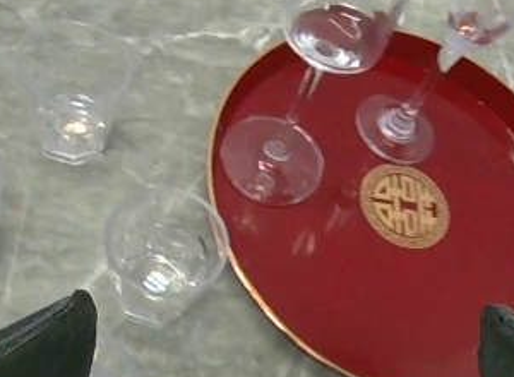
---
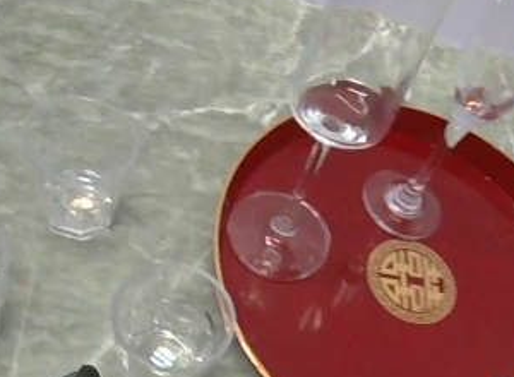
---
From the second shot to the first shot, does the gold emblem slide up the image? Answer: yes
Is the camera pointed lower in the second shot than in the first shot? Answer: no
